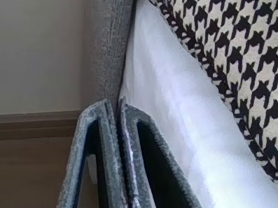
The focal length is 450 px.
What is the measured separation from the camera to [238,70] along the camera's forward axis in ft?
1.085

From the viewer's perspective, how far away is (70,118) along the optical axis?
1046 mm

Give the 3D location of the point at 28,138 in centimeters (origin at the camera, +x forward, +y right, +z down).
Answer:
(102.4, -26.0, 8.1)

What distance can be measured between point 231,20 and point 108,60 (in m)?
0.228

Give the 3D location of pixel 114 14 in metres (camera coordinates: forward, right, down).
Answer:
(0.500, -0.029, -0.097)

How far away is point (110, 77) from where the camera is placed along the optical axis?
1.877ft

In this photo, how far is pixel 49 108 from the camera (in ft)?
3.384

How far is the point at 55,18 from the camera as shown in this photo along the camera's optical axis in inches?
33.94

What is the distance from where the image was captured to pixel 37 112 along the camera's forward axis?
1.035 meters

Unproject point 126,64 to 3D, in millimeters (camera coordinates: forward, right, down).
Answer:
(560, -18, -48)

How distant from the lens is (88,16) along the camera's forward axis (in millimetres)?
521

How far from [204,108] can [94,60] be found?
0.198 m

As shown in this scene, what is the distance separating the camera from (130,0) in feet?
1.610

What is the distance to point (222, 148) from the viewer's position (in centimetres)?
38.9
